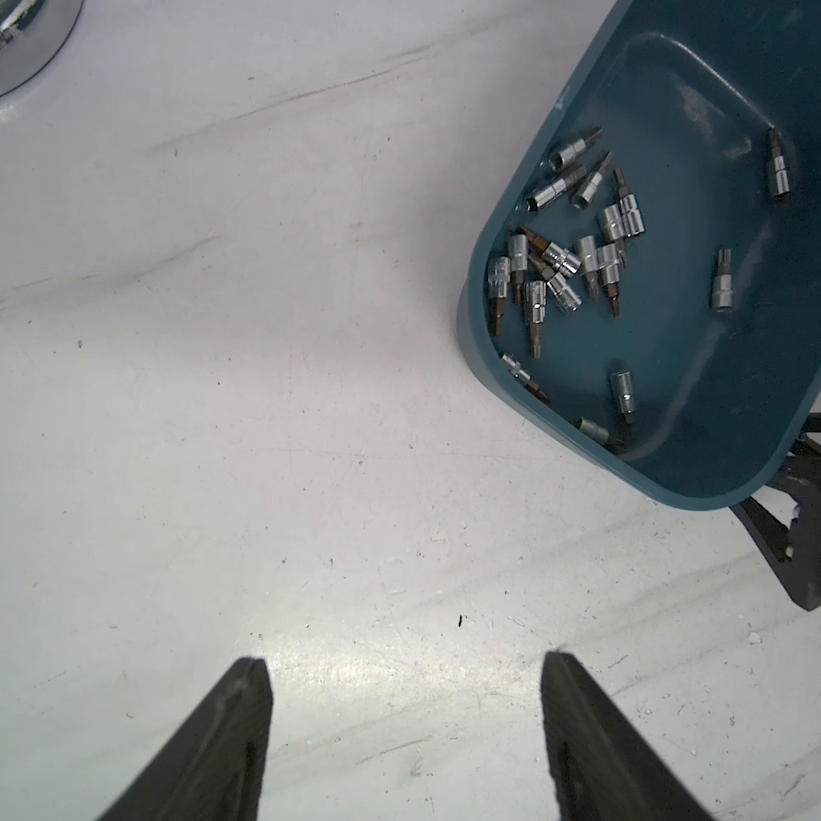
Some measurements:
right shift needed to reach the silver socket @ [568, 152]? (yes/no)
Yes.
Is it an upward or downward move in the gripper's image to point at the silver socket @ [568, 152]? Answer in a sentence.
Aiming the end effector at the silver socket @ [568, 152] requires, in the camera image, a move up.
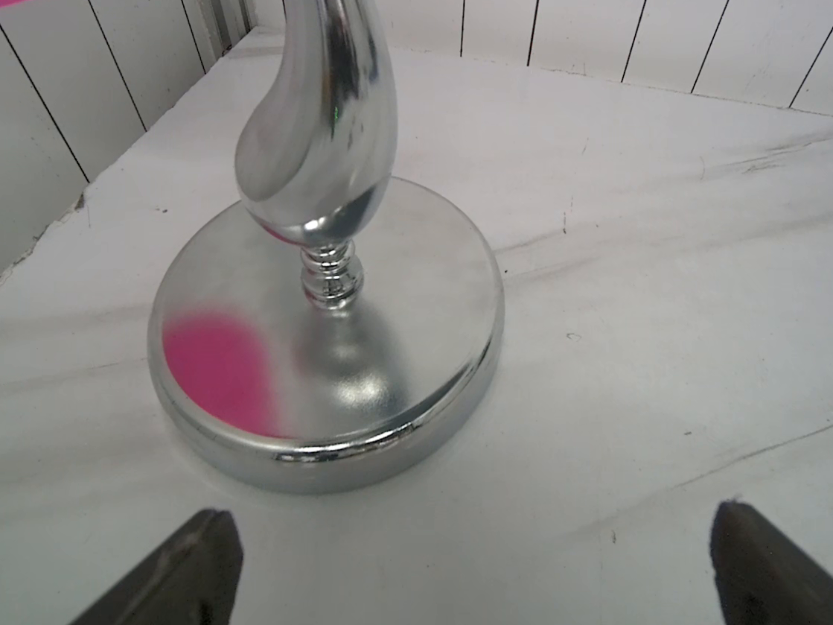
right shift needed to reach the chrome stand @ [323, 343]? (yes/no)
No.
